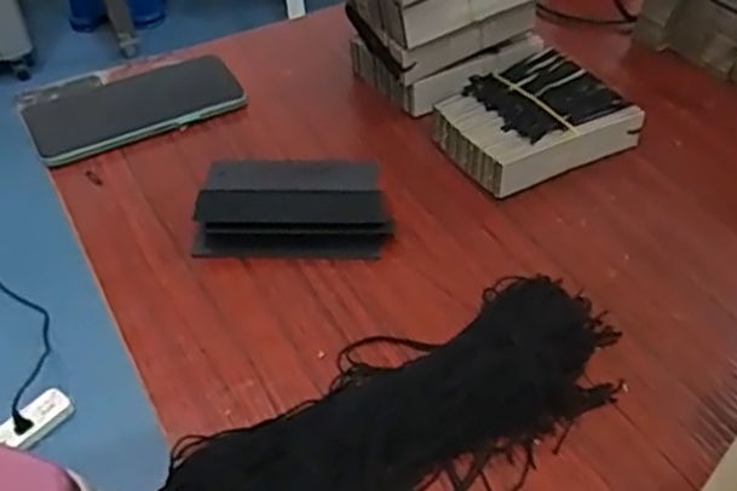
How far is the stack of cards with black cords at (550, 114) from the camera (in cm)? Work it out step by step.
Edges: (445, 154), (612, 88)
Real size ~ 13.8 cm
Apparent size = sqrt((612 - 445)**2 + (154 - 88)**2) = 180 px
Focal length ~ 780 px
Depth = focal length * real size / apparent size = 780 * 13.8 / 180 = 59.8 cm
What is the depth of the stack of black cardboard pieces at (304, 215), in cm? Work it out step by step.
Edges: (193, 212), (390, 215)
Real size ~ 13.7 cm
Apparent size = sqrt((390 - 193)**2 + (215 - 212)**2) = 197 px
Depth = focal length * real size / apparent size = 780 * 13.7 / 197 = 54.2 cm
